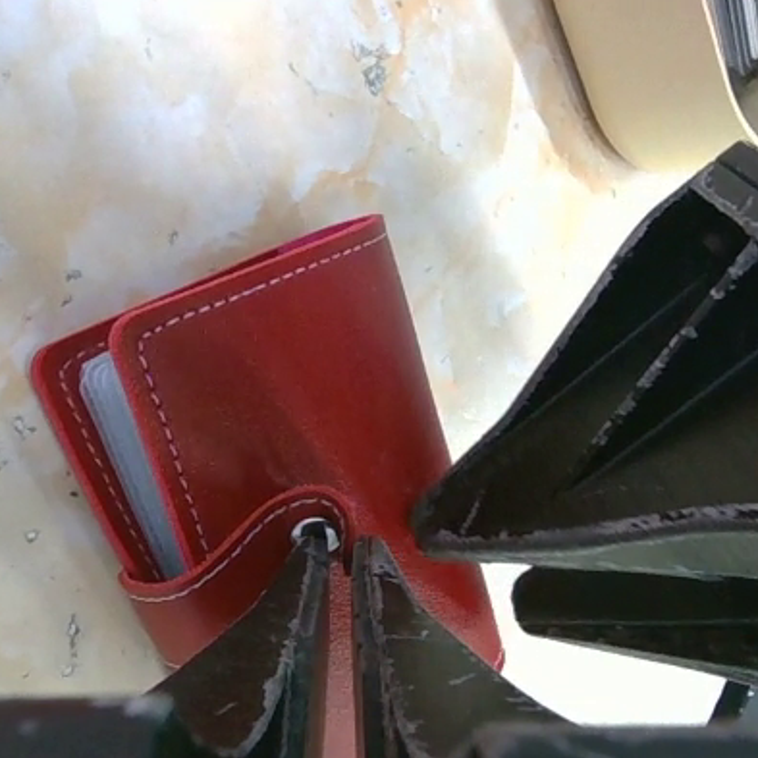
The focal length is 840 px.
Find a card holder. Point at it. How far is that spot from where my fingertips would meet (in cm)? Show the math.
Where the fingertips would meet: pixel (335, 558), depth ≈ 14.9 cm
Card holder: pixel (269, 367), depth ≈ 14.2 cm
Forward = object depth − fingertip depth = 14.2 − 14.9 = -0.7 cm
Right of the fingertips ≈ -1.1 cm
Down from the fingertips ≈ -3.3 cm
Total distance = √(forward² + right² + down²) = √((-0.7)² + (-1.1)² + (-3.3)²) = 3.5 cm
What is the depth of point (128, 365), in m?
0.126
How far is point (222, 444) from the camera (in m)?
0.138
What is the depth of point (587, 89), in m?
0.237
